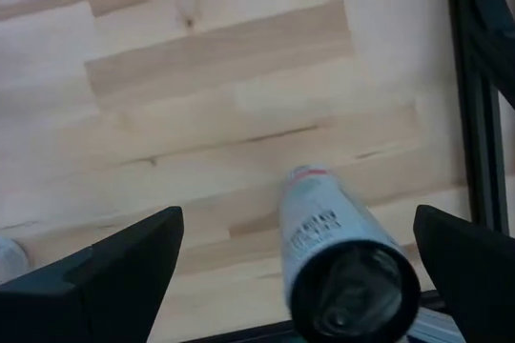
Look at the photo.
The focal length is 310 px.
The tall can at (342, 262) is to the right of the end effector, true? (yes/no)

yes

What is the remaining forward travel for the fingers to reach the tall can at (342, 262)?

Roughly 0.012 meters.

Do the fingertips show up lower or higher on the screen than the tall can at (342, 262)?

Higher.

